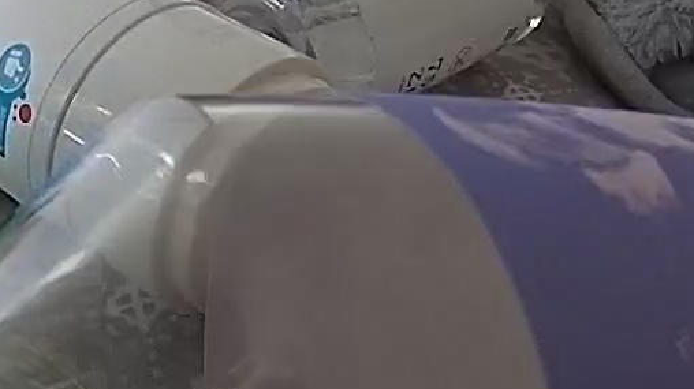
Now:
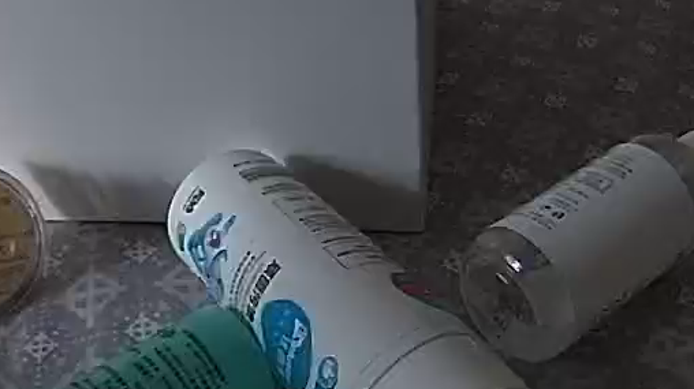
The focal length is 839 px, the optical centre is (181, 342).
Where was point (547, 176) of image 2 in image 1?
out of view
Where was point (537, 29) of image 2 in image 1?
out of view
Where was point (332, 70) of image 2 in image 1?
out of view
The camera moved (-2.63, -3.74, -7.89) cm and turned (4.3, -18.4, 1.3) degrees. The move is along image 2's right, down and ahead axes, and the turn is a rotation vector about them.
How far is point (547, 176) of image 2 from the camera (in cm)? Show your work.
Same point in image 1: out of view, so can't triangulate
Estimated depth: about 29.4 cm
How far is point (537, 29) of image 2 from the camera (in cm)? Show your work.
Same point in image 1: out of view, so can't triangulate
Estimated depth: about 37.1 cm
